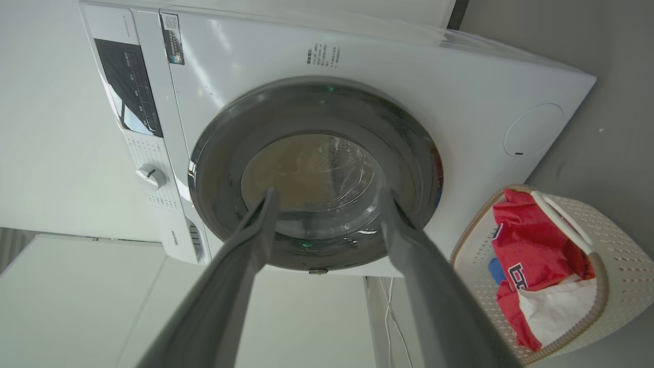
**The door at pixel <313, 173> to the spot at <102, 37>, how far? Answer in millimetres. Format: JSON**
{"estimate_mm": 403}

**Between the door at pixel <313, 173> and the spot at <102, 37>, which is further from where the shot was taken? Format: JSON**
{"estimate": "door at pixel <313, 173>"}

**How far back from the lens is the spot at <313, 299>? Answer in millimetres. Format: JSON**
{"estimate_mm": 1369}

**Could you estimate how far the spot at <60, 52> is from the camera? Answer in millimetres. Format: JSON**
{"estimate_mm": 814}

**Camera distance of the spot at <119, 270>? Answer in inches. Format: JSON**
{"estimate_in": 49.7}

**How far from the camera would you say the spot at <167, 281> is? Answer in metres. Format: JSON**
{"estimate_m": 1.244}

